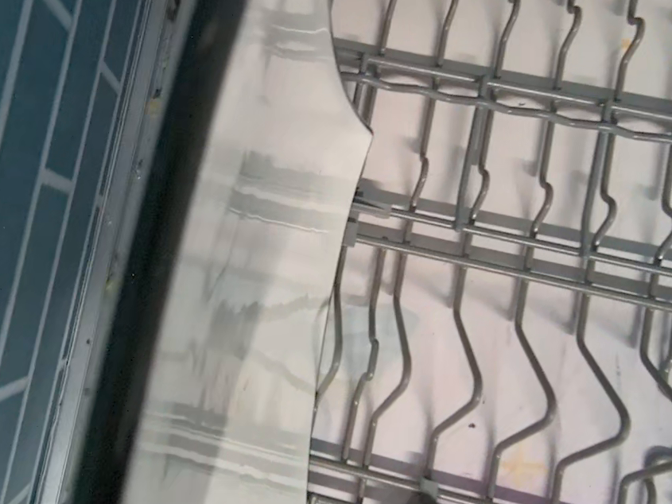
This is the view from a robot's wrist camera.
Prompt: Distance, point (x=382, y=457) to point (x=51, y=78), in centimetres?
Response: 22.0 cm.

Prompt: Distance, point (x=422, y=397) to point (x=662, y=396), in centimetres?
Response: 11.1 cm.

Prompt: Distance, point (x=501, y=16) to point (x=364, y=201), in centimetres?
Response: 11.5 cm.

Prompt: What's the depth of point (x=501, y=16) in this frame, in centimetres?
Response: 28.1 cm.

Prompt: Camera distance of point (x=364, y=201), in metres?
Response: 0.267 m.

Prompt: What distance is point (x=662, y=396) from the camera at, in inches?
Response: 11.3 in.

